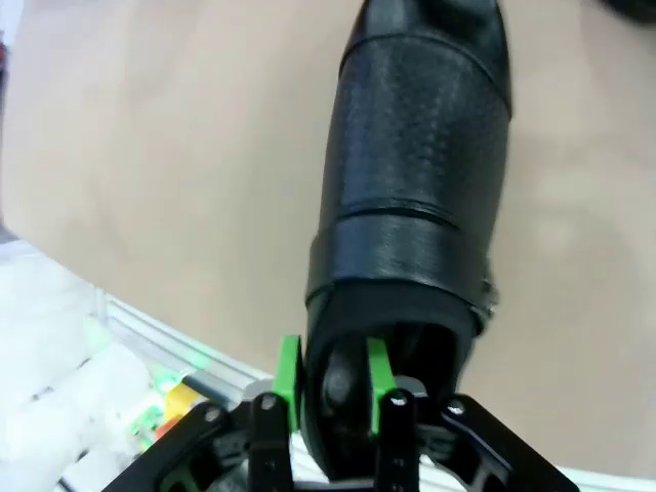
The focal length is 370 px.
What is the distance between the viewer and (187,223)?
266 millimetres

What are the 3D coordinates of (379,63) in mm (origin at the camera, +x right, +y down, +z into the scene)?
(19, -70, 124)

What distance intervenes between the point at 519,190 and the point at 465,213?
0.089m

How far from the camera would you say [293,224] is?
23.5cm

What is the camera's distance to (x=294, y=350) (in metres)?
0.129

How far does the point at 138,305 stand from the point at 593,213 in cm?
35.8

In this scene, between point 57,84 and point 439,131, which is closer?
point 439,131

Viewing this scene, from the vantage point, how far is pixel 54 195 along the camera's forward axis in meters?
0.329

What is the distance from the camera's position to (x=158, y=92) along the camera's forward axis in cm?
25.0

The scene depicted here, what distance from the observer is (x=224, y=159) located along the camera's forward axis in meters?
0.242

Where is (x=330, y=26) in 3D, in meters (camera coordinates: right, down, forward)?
(0.002, -0.138, 0.196)

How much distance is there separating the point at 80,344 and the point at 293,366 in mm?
1851

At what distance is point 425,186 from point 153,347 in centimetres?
53.8

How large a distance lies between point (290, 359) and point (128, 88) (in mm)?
270

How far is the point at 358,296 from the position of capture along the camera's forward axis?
11.1cm

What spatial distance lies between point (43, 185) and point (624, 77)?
53.3 centimetres

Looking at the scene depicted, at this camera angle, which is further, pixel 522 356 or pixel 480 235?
pixel 522 356

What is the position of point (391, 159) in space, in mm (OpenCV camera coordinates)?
(21, -31, 119)

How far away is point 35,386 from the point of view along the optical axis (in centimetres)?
123.0

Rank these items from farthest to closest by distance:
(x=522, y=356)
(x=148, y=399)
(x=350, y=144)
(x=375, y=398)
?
(x=148, y=399)
(x=522, y=356)
(x=350, y=144)
(x=375, y=398)

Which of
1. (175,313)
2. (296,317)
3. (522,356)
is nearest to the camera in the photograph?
(522,356)

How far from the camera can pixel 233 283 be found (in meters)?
0.263
